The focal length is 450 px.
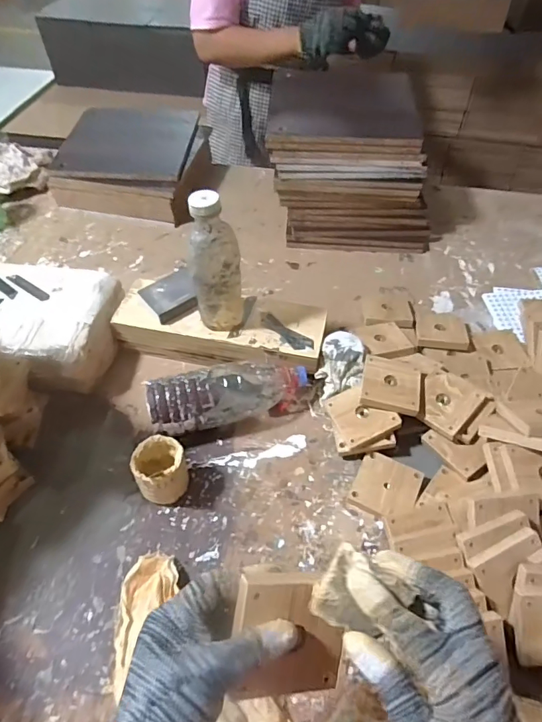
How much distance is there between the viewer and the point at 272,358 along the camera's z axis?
70.2 cm

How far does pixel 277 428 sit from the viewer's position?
68.9 centimetres

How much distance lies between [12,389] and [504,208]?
108.5 cm

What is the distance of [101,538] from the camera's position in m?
0.575

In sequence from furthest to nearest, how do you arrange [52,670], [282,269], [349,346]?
1. [282,269]
2. [349,346]
3. [52,670]

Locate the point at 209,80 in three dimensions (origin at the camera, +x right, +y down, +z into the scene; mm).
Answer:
(-176, -797, 1285)

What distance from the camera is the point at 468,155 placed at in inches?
74.32

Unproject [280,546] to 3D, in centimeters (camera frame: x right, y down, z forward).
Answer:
(1.2, 23.5, 57.4)

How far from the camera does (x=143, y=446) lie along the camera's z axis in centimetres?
58.4

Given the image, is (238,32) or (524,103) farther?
(524,103)

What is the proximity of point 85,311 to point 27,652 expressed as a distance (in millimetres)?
448

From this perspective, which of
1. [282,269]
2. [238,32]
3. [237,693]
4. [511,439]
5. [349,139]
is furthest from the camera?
[238,32]

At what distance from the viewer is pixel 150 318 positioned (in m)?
0.725

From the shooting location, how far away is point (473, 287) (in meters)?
0.893

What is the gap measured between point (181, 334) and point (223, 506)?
10.80 inches

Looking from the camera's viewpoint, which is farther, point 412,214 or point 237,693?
point 412,214

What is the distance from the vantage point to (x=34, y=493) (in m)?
0.612

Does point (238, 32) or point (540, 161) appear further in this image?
point (540, 161)

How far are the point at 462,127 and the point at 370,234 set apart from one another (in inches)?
48.15

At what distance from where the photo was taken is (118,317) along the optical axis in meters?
0.733

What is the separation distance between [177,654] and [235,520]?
31.6 centimetres

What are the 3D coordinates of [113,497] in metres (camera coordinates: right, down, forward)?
(-0.213, 0.184, 0.613)

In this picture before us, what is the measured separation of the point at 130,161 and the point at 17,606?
36.56 inches
